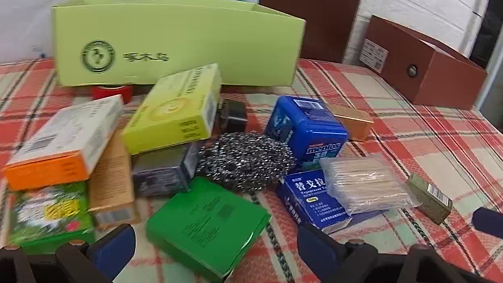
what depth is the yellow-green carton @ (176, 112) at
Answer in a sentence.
I'd estimate 9.0 in.

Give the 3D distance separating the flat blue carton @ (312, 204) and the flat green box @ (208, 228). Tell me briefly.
Around 3.3 in, point to point.

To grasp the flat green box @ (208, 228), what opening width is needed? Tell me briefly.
About 2.5 in.

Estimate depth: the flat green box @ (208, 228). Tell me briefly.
Approximately 7.4 in.

